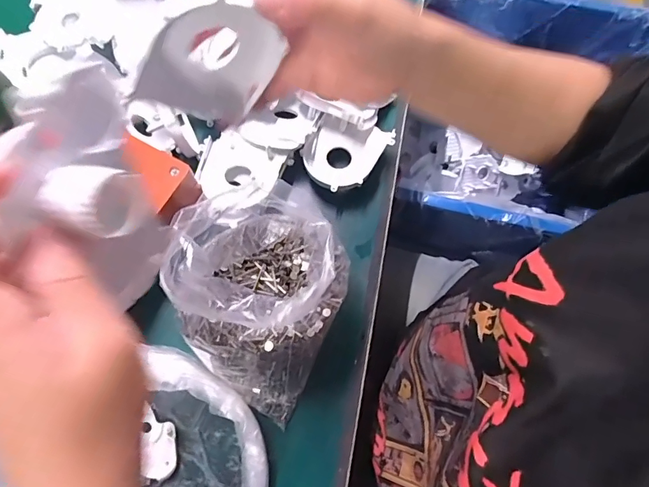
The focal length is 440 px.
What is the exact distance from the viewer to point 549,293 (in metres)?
0.229

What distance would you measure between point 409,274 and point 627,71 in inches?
13.58

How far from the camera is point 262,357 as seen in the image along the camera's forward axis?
28.6cm

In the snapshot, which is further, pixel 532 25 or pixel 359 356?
pixel 532 25

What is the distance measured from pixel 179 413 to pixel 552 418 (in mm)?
265

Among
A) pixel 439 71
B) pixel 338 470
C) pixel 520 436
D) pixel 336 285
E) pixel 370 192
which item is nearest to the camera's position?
pixel 520 436

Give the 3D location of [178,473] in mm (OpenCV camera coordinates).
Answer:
(-112, 177, 337)

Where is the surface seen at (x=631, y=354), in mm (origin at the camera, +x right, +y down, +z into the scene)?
(135, 49, 194)

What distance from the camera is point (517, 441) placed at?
8.44 inches

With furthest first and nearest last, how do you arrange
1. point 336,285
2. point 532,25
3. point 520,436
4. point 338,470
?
1. point 532,25
2. point 338,470
3. point 336,285
4. point 520,436

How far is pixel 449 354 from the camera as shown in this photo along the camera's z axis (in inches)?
12.39

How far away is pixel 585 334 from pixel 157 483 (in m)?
0.308

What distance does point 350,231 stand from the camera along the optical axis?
0.404 m

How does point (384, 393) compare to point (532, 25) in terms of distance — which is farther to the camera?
point (532, 25)

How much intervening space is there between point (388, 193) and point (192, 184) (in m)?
0.176

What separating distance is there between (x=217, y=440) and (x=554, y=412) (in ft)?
0.805

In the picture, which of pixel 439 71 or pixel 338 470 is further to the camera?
pixel 338 470

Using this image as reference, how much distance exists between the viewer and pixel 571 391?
0.676 feet

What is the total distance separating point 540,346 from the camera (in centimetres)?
22.6

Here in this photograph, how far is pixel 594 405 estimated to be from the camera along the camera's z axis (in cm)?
19.6

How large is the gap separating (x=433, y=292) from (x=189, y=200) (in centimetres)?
30.8

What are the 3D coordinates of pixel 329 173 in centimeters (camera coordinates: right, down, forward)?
(0.4, -6.3, 39.5)

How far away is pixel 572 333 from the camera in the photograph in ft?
0.710
